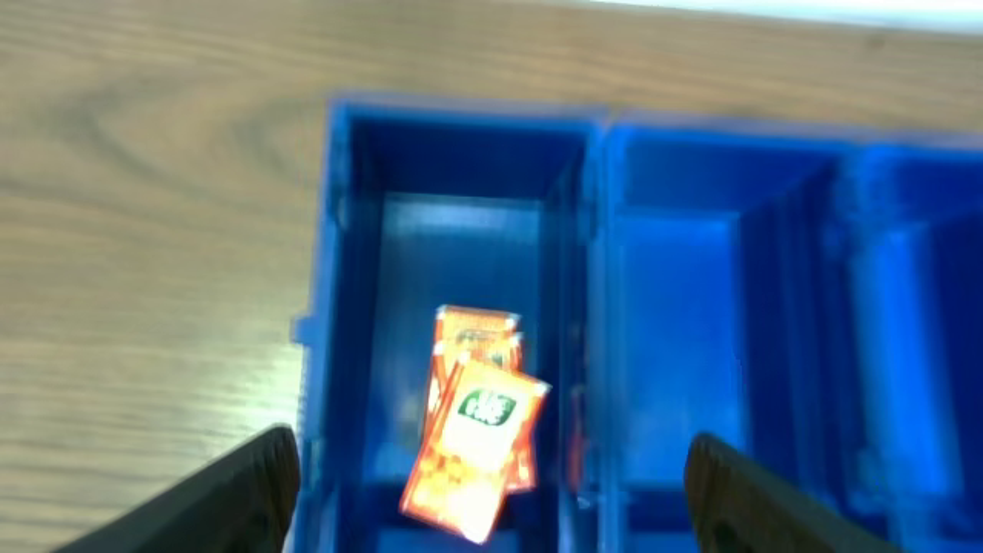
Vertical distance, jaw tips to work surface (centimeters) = 14.0
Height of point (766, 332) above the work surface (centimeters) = 2.3
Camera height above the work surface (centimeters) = 24.1
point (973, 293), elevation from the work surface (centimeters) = 2.9
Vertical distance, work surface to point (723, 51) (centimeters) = 0.0
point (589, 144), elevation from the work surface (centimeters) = 8.1
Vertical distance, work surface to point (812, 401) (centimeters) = 4.7
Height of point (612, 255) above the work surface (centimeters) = 8.4
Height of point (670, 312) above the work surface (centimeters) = 0.0
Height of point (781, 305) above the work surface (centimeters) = 3.3
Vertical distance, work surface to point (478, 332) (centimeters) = 3.5
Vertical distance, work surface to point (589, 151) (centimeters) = 8.1
